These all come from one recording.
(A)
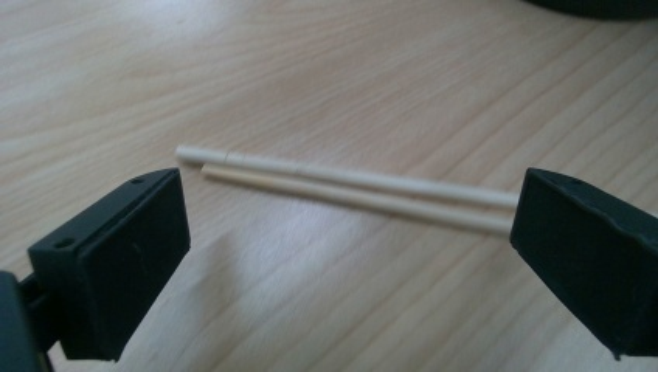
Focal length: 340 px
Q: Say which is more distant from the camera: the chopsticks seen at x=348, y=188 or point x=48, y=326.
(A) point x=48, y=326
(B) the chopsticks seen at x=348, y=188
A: (B) the chopsticks seen at x=348, y=188
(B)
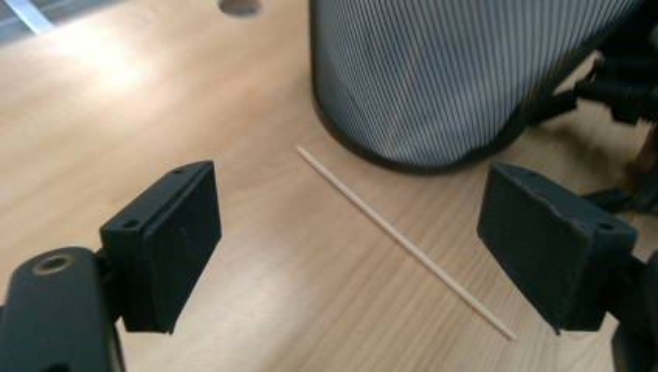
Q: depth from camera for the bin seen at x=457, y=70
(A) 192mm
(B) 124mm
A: (A) 192mm
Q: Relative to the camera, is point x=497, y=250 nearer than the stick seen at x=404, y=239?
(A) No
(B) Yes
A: (B) Yes
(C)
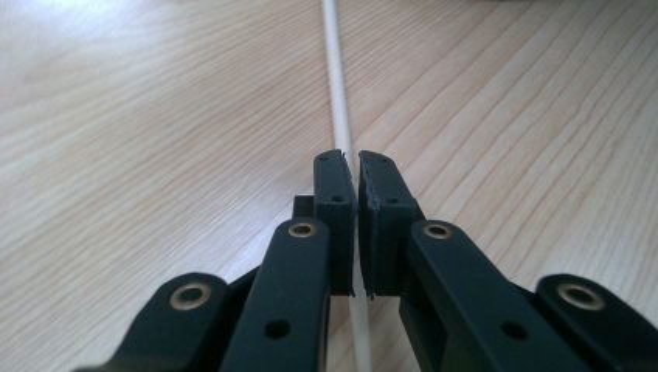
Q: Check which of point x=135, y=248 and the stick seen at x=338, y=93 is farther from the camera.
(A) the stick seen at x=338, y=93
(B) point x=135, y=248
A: (A) the stick seen at x=338, y=93
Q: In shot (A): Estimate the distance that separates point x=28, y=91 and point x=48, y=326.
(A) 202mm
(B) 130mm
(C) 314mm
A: (B) 130mm
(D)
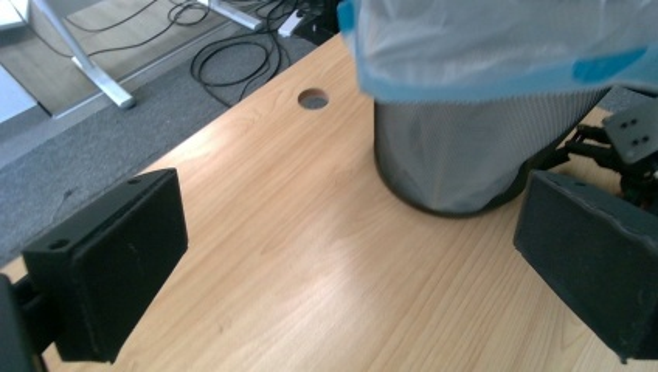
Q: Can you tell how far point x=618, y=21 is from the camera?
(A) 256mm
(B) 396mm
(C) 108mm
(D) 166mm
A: (D) 166mm
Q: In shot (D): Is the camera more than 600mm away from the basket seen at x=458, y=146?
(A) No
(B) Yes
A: (A) No
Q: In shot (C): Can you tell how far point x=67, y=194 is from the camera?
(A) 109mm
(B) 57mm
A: (A) 109mm
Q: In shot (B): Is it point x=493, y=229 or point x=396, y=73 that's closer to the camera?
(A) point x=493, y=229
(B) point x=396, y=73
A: (A) point x=493, y=229
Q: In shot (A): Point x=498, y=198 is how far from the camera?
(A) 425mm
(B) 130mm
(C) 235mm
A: (B) 130mm
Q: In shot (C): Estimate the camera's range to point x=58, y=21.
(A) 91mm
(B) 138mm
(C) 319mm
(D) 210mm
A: (B) 138mm
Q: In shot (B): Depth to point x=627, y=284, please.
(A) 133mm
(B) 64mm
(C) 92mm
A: (B) 64mm
